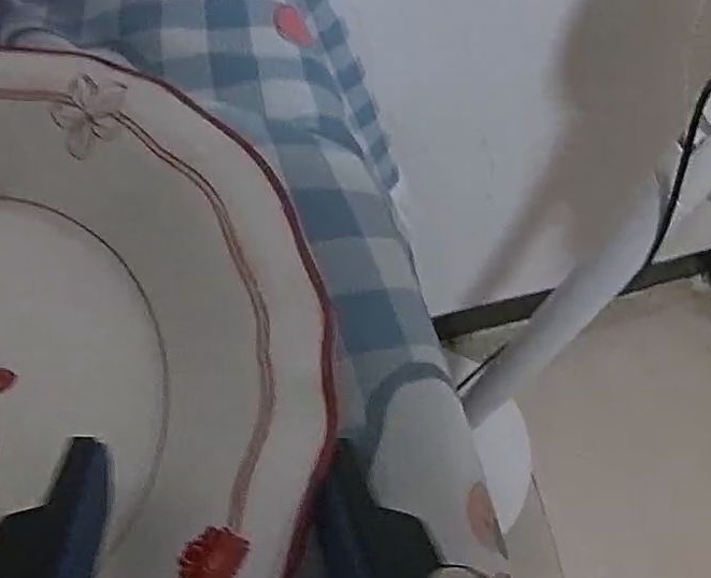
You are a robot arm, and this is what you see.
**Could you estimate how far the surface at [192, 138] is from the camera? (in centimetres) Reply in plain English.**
Measured from the camera, the surface at [192, 138] is 14.0 centimetres away.

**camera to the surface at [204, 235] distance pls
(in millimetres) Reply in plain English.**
The distance between the lens and the surface at [204, 235] is 134 millimetres.

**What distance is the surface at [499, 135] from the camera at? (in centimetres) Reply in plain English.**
From where the picture was taken, the surface at [499, 135] is about 55.1 centimetres away.

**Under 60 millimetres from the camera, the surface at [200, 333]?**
no

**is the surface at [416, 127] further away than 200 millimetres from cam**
yes

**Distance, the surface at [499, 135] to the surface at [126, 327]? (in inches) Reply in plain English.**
The Euclidean distance from the surface at [499, 135] to the surface at [126, 327] measures 18.4 inches.

